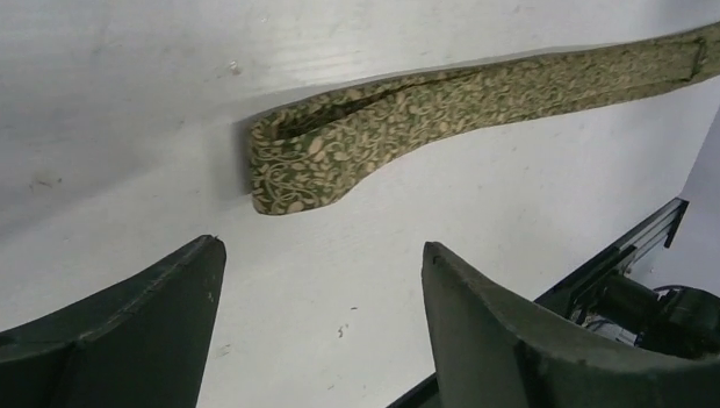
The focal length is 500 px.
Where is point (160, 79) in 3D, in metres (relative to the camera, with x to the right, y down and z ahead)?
(-0.065, -0.041, 0.160)

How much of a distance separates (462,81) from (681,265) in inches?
32.50

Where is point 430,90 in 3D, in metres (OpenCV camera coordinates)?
(0.034, -0.055, 0.244)

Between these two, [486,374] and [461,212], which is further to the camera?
[461,212]

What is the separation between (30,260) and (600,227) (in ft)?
1.874

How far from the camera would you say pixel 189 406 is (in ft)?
0.392

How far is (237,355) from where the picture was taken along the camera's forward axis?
0.244 m

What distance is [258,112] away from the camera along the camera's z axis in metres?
0.193

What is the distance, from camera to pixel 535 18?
30.4cm

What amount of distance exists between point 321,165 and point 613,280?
60.2 centimetres

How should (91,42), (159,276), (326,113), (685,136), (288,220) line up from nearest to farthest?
1. (159,276)
2. (91,42)
3. (326,113)
4. (288,220)
5. (685,136)

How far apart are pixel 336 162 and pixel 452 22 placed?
0.104m

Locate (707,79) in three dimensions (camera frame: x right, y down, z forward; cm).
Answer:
(42.9, -15.4, 63.1)

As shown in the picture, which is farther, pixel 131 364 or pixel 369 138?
pixel 369 138

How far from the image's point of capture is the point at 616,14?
1.241 feet

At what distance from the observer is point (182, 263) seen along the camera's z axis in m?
0.115

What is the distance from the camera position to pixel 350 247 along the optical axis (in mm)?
271

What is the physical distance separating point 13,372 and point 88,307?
1.43 inches

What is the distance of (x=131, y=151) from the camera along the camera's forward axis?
16.4 centimetres

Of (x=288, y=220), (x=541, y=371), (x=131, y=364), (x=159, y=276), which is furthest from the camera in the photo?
(x=288, y=220)

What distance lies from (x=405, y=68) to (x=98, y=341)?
0.199m

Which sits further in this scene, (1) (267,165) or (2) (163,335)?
(1) (267,165)

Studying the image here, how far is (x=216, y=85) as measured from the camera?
0.576ft
